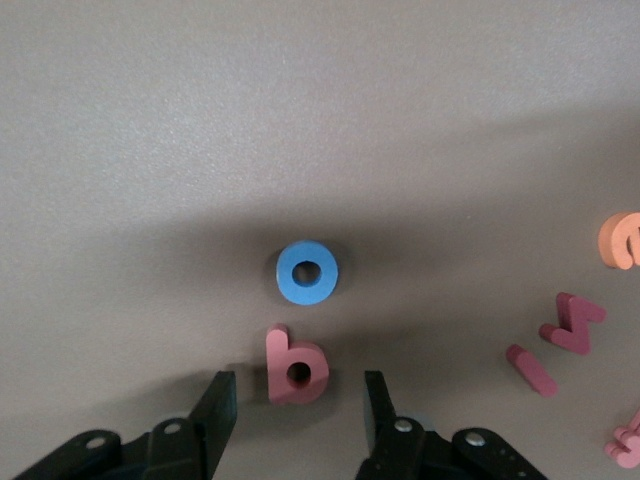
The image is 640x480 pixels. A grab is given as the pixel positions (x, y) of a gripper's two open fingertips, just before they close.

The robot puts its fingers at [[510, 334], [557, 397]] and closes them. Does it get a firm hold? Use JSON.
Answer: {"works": true}

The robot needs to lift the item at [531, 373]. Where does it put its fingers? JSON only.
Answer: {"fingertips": [[514, 328], [549, 407]]}

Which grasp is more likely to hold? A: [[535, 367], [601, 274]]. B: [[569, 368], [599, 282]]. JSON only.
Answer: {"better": "B", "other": "blocked"}

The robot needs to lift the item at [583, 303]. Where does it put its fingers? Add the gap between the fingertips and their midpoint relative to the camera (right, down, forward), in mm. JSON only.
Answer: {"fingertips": [[559, 276], [579, 364]], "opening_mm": 46, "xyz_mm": [116, 36, 180]}

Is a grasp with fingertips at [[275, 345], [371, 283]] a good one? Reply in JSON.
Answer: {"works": false, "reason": "slips"}

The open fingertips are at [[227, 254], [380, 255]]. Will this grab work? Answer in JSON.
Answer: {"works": true}

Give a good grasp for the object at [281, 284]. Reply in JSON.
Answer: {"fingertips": [[254, 299], [356, 242]]}

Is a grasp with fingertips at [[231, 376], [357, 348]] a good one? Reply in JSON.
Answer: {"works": true}

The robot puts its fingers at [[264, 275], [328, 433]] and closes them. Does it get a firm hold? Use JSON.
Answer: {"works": false, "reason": "blocked"}

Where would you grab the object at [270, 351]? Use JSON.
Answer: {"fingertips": [[241, 365], [352, 356]]}

